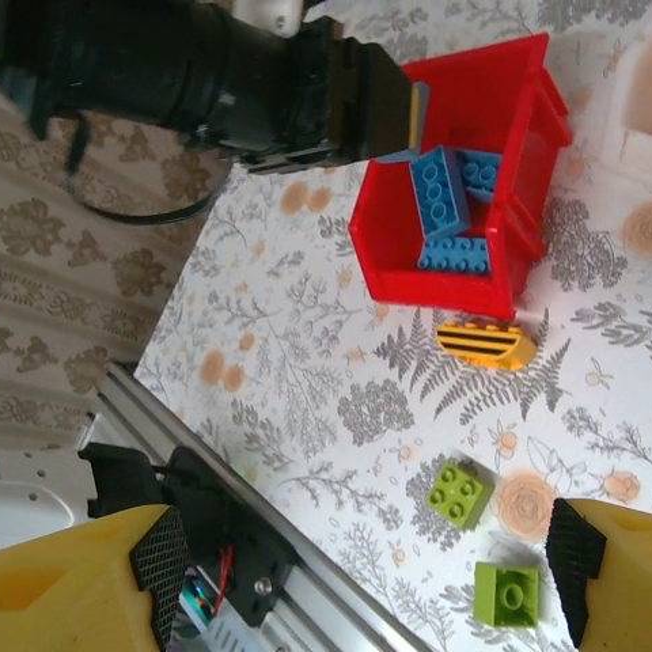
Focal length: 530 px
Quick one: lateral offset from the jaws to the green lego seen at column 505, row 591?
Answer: I'd say 8.4 centimeters to the right.
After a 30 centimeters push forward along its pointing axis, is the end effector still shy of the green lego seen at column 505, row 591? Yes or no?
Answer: No
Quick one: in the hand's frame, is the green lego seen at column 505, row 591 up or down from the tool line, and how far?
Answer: It's 19.5 centimeters down.
